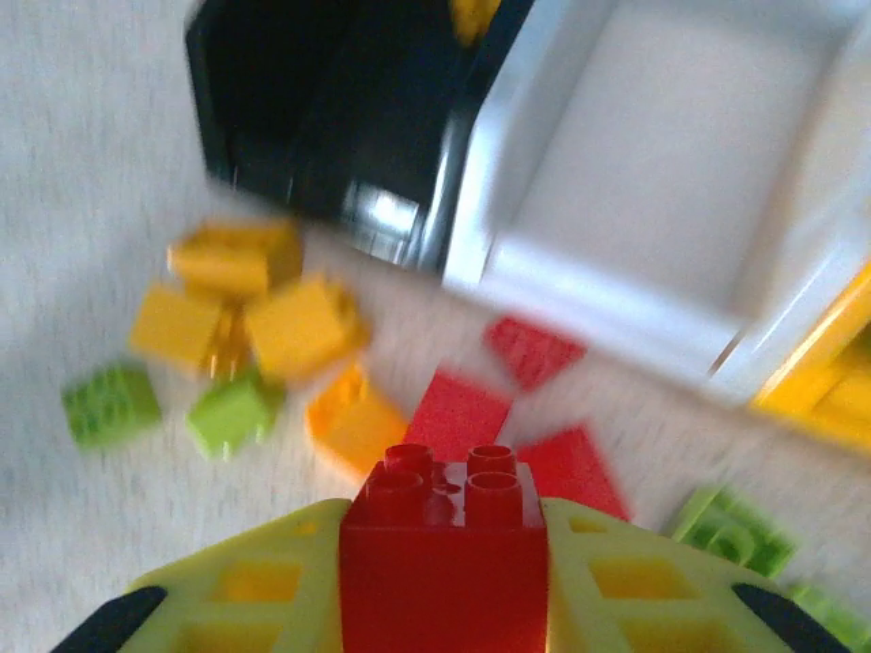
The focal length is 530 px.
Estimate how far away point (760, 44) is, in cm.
24.1
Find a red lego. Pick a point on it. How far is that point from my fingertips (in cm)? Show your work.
Where the fingertips would meet: at (445, 529), depth ≈ 9.3 cm
Red lego: at (442, 543), depth ≈ 7.6 cm
Ahead = object depth − fingertip depth = 7.6 − 9.3 = -1.7 cm
Right of the fingertips ≈ -0.1 cm
Down from the fingertips ≈ -0.4 cm
Straight-line distance = √(ahead² + right² + down²) = √((-1.7)² + (-0.1)² + (-0.4)²) = 1.7 cm
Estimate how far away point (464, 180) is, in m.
0.184
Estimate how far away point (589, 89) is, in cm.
25.1
